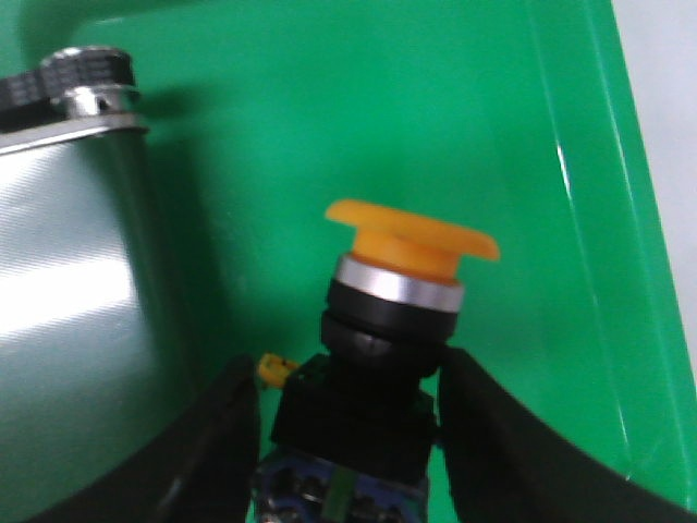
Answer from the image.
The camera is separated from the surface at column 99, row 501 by 0.068 m.
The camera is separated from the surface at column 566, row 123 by 0.232 m.
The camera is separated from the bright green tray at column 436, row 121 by 0.230 m.
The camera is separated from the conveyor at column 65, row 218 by 0.170 m.
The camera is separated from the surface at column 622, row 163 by 0.219 m.
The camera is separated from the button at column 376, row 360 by 0.101 m.
